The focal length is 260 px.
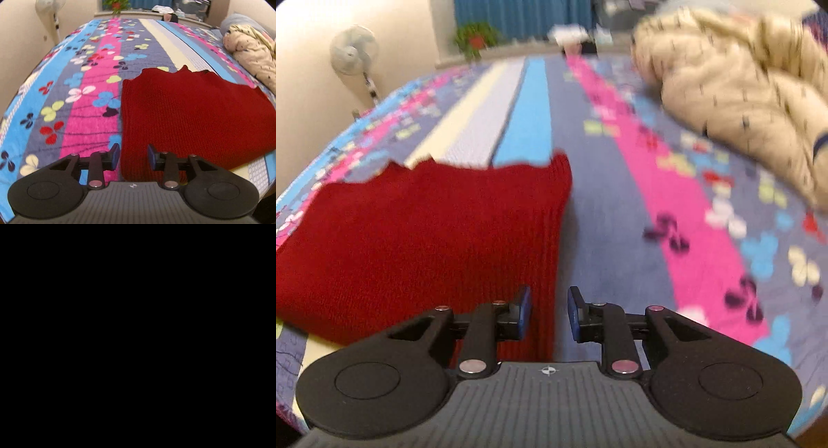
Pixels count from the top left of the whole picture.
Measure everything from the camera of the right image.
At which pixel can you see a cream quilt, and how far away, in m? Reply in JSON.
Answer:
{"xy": [742, 103], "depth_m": 0.379}

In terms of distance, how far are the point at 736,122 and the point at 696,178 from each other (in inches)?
8.07

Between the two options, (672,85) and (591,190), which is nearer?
(591,190)

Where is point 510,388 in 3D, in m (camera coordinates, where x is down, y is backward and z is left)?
(0.035, -0.050, 0.009)

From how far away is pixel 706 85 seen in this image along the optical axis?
43.5 centimetres

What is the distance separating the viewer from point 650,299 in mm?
233

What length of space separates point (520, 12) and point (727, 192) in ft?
8.39

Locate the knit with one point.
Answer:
(414, 248)

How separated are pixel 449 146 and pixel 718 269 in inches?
20.65

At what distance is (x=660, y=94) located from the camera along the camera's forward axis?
2.412ft

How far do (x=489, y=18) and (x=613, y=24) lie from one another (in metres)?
1.22

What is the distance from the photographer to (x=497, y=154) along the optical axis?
452 mm

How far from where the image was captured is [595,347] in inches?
8.07

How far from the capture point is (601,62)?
1.17 metres

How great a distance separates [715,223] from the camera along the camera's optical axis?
0.982 ft

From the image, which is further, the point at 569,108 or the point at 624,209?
the point at 569,108

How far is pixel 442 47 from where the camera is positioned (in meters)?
1.64

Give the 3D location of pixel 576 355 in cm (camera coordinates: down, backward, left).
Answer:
(10.6, -20.0, -2.4)

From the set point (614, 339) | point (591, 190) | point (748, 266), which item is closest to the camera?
point (614, 339)
